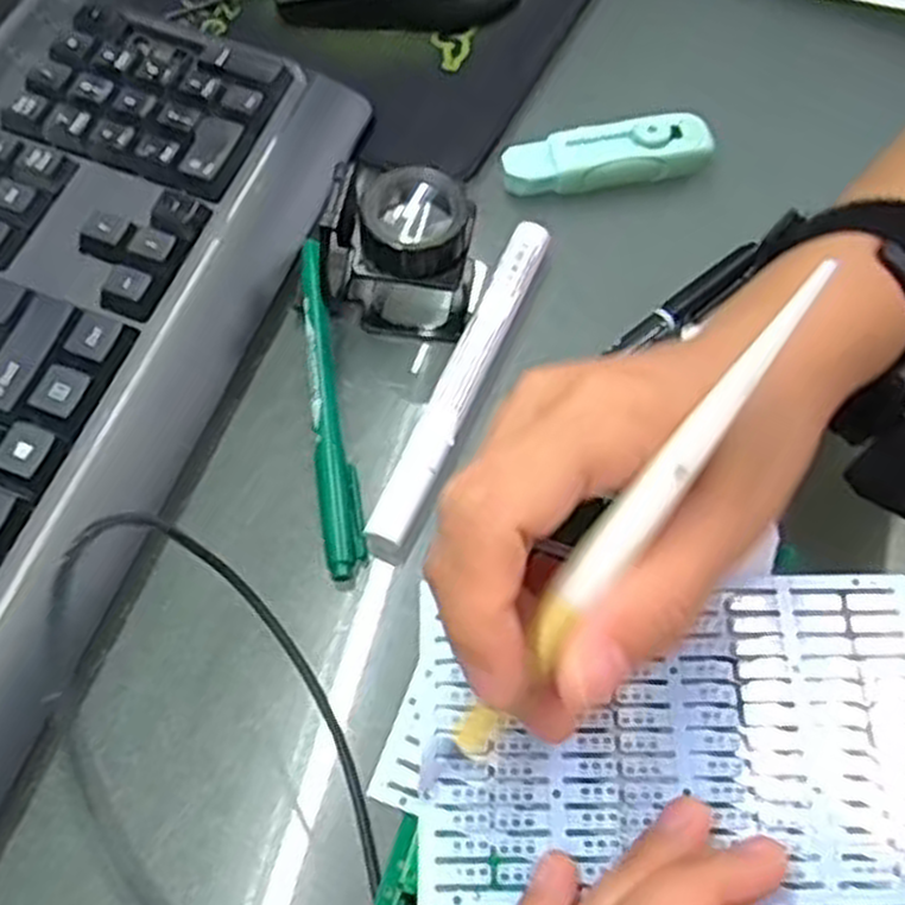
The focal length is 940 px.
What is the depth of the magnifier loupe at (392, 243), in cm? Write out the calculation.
Edges: (404, 166), (404, 337)
Actual span parallel to the image plane ≈ 6.4 cm
Span in pixels = 337 - 166 = 171 px
Distance = focal length × actual span / span in pixels = 940 × 6.4 / 171 = 35.2 cm
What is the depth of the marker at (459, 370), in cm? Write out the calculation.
Edges: (535, 224), (374, 556)
Actual span parallel to the image plane ≈ 13.7 cm
Span in pixels = √((535 - 374)² + (556 - 224)²) = 369 px
Distance = focal length × actual span / span in pixels = 940 × 13.7 / 369 = 34.9 cm
